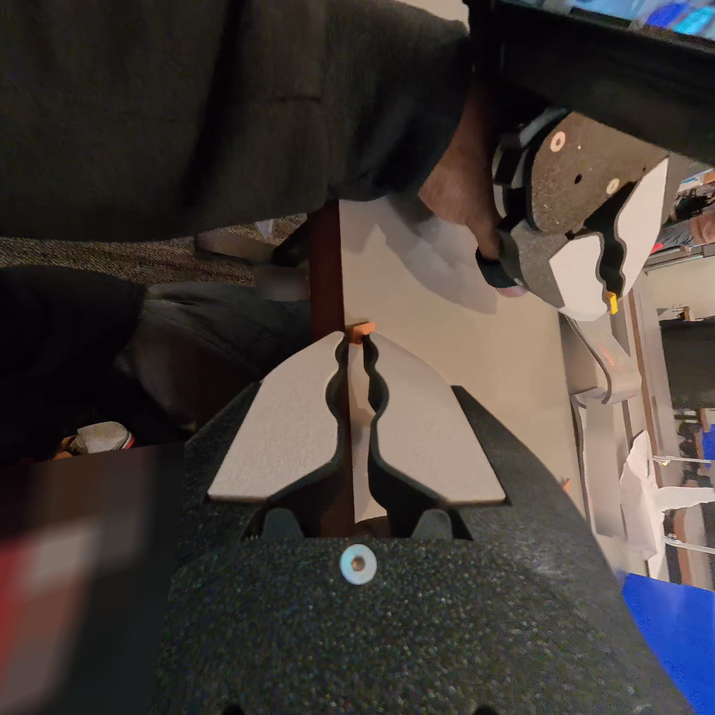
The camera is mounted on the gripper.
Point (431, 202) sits 15.3 cm from the camera.
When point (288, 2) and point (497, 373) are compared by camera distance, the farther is point (497, 373).
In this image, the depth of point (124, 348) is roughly 24.4 cm.
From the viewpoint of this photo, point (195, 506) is 6.1 cm away.
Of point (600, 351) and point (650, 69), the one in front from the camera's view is point (650, 69).
